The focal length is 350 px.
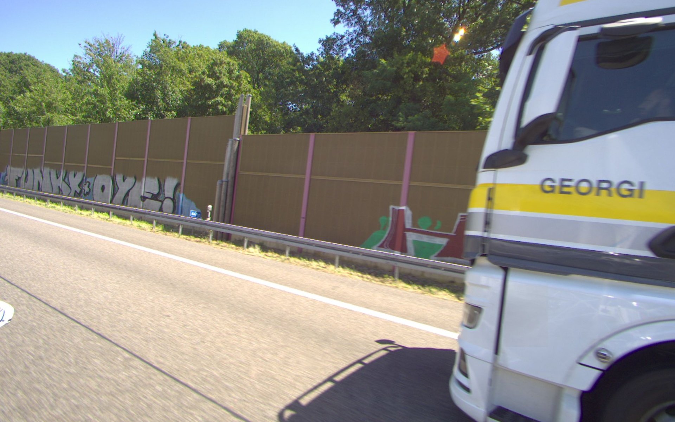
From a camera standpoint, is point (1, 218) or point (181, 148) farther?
point (181, 148)

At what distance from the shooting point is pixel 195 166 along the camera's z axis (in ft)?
63.6

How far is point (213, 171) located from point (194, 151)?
1.99m

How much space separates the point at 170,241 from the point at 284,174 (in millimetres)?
4879

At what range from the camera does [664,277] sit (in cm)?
202

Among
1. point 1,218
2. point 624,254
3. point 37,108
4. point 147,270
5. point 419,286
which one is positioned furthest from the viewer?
point 37,108

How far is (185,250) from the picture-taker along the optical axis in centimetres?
1053

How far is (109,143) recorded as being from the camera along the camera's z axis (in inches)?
965

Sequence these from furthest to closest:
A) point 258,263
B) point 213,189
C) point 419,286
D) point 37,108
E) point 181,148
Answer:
1. point 37,108
2. point 181,148
3. point 213,189
4. point 258,263
5. point 419,286

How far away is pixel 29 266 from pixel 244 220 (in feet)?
30.1

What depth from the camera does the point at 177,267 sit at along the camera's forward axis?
7.86 m

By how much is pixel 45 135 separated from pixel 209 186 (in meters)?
22.6

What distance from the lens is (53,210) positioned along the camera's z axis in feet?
64.8

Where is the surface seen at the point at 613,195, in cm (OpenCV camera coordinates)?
(174, -15, 220)

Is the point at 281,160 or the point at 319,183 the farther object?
the point at 281,160

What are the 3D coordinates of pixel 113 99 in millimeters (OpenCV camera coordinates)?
(-18536, -9587, 28528)

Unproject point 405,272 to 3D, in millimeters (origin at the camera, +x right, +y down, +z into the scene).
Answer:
(2158, 1628, 11223)

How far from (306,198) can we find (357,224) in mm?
2427

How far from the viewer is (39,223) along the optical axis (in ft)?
42.0

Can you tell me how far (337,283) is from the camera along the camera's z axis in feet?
27.2

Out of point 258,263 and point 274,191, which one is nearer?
point 258,263

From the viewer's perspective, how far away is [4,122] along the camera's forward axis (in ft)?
131

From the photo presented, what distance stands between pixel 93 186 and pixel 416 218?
25080mm
